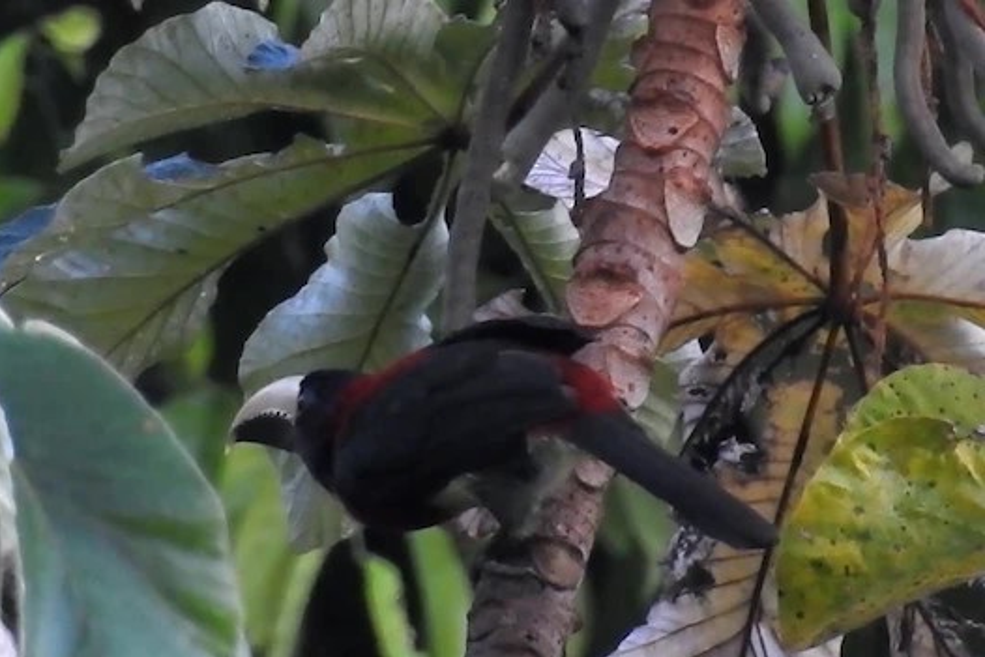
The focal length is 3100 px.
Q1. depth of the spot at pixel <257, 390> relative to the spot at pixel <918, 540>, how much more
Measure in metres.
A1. 0.49 metres

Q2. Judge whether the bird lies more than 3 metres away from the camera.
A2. no

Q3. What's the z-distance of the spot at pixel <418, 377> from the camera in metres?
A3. 2.05 metres

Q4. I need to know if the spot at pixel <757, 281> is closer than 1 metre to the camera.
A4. no

